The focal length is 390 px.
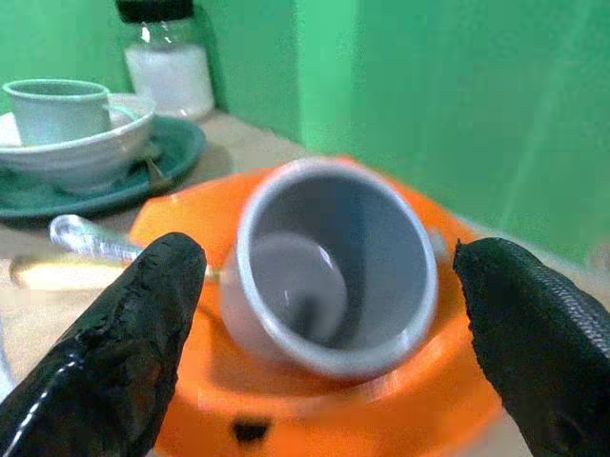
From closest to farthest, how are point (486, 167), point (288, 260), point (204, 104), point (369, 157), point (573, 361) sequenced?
point (573, 361)
point (288, 260)
point (486, 167)
point (369, 157)
point (204, 104)

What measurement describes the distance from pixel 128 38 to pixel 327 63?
290 mm

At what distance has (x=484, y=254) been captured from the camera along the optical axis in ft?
0.287

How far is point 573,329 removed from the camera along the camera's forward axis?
6.2 cm

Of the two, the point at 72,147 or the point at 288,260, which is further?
the point at 72,147

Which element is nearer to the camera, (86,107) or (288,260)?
(288,260)

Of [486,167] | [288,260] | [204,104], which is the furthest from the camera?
[204,104]

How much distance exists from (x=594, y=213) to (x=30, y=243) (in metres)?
0.411

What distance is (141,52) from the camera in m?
0.482

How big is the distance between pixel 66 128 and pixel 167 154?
0.297ft

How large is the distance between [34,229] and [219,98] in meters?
0.312

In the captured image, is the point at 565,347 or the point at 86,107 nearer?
the point at 565,347

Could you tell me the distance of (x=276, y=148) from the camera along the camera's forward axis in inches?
17.58

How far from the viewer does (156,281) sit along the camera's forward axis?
7.3 cm

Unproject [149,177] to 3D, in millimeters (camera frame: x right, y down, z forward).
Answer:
(-133, -41, 324)

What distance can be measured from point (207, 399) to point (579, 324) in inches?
4.60

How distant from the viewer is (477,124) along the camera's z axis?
0.276 m

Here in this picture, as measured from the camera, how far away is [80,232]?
0.206 m

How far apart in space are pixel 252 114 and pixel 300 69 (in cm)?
12.4

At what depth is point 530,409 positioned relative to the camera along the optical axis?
71 millimetres

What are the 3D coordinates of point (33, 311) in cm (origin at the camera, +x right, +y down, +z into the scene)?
(-17.7, 5.5, 24.8)

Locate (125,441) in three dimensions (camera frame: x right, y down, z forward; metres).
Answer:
(-0.029, 0.035, 0.062)

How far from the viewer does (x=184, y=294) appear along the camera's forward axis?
0.279 feet
